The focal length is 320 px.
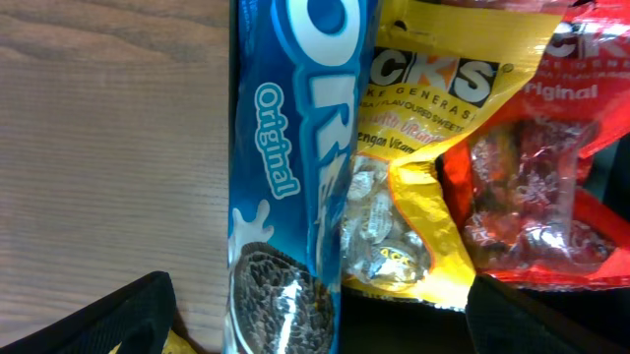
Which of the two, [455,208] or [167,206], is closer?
[455,208]

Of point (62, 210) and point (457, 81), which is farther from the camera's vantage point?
point (62, 210)

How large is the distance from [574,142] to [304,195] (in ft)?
0.366

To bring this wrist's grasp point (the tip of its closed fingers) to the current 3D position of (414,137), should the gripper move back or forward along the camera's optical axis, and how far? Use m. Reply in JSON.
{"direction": "forward", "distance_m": 0.036}

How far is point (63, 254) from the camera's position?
0.719 ft

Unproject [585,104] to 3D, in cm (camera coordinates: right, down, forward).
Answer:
(10.4, -2.8, 12.2)

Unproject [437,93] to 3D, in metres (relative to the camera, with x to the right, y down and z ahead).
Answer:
(0.047, -0.033, 0.125)

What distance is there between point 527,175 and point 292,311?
0.112m

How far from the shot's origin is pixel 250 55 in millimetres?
95

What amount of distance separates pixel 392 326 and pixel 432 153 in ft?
0.307

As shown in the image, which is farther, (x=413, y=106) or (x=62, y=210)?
(x=62, y=210)

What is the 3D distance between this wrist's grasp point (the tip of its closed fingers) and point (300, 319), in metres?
0.023

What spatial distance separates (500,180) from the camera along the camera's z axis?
0.481 feet

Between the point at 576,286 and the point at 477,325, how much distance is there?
0.092m

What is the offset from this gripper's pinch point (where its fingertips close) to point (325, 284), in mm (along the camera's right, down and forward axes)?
(4, 4, 17)

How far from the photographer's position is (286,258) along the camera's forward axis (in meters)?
0.106

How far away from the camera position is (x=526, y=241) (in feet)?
0.473

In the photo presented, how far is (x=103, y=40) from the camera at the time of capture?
0.183 meters

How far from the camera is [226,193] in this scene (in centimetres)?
20.0

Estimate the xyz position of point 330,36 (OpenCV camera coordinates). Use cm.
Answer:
(0.4, -4.0, 9.1)

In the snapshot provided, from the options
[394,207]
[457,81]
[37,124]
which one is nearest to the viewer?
[457,81]

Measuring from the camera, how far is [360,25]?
9.4 centimetres

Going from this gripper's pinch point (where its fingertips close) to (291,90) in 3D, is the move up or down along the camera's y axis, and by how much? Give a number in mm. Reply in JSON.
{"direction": "up", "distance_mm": 59}

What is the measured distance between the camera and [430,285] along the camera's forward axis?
0.147 m

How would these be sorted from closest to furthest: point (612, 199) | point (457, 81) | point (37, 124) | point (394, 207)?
point (457, 81) → point (394, 207) → point (612, 199) → point (37, 124)

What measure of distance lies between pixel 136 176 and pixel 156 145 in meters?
0.026

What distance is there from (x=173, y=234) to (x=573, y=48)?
0.775 feet
